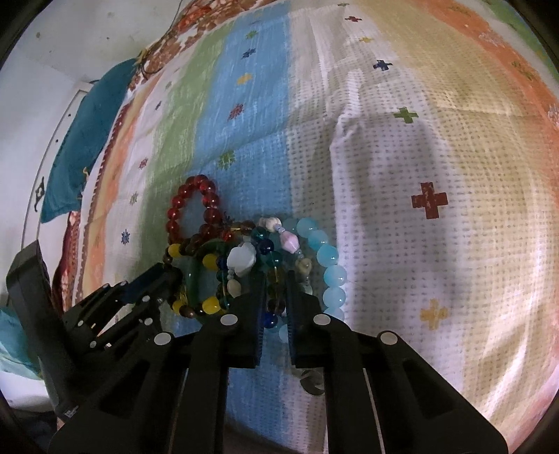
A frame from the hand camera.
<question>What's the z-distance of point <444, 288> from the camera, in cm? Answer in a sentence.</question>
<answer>Relative to the camera, point <444, 288> sits at a depth of 8.0 centimetres.</answer>
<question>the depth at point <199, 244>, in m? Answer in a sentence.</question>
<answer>Looking through the camera, point <199, 244> is about 0.161 metres away.</answer>
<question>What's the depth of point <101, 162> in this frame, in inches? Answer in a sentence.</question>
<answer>The distance between the lens and point <101, 162> is 17.6 inches.</answer>
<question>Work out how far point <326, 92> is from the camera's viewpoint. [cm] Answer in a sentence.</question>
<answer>Along the camera's viewing axis, point <326, 92> is 13.7 centimetres out.</answer>
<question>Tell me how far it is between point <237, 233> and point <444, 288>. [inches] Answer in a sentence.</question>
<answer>As the crow flies, point <237, 233> to point <444, 288> is 5.0 inches.</answer>
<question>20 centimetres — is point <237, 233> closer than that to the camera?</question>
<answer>yes</answer>
